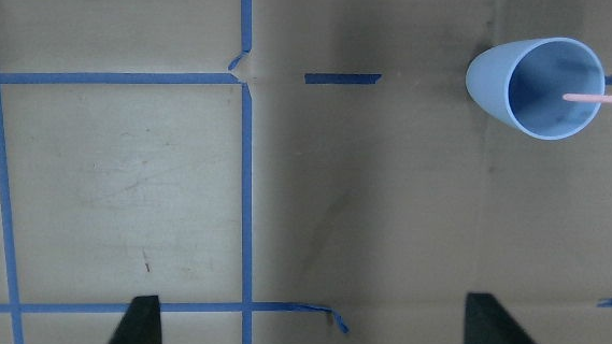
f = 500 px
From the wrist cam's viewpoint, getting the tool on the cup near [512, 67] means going up.
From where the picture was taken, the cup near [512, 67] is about 378 mm away.
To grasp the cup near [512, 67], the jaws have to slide right.
